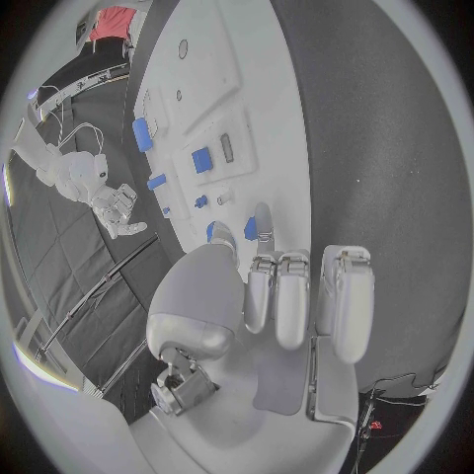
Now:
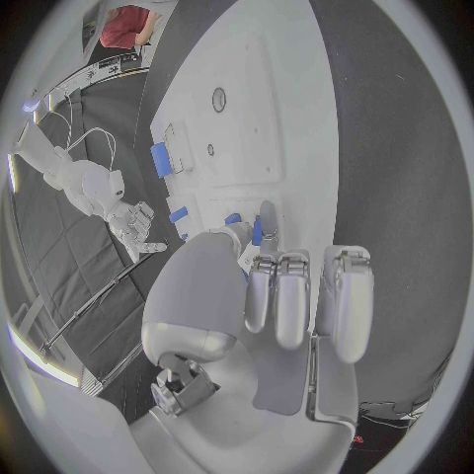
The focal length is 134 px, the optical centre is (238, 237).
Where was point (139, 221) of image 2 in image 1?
[122, 202]
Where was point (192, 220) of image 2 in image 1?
[171, 188]
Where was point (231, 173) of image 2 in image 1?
[196, 105]
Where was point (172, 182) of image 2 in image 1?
[153, 156]
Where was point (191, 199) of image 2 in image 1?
[169, 164]
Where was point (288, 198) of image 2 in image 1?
[249, 101]
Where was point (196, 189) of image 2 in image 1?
[171, 149]
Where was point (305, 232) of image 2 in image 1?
[273, 130]
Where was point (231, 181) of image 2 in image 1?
[197, 113]
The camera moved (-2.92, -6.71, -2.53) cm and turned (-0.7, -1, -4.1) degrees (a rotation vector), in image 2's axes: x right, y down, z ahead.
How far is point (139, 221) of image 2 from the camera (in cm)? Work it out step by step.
Match in image 1: (122, 202)
Lens distortion: too large to triangulate
Depth by eye ≈ 30.0 cm
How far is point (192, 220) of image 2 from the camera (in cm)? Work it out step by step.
Match in image 1: (171, 188)
Lens distortion: too large to triangulate
Depth by eye ≈ 26.9 cm
